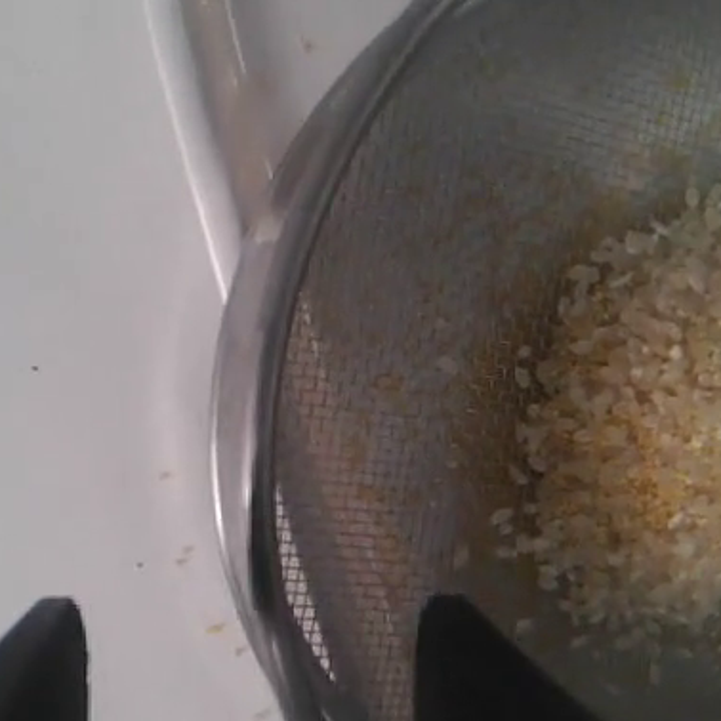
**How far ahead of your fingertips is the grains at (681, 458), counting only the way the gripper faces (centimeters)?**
8.4 cm.

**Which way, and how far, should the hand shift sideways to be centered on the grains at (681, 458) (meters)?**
Right by 0.093 m.

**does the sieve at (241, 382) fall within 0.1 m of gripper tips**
Yes.

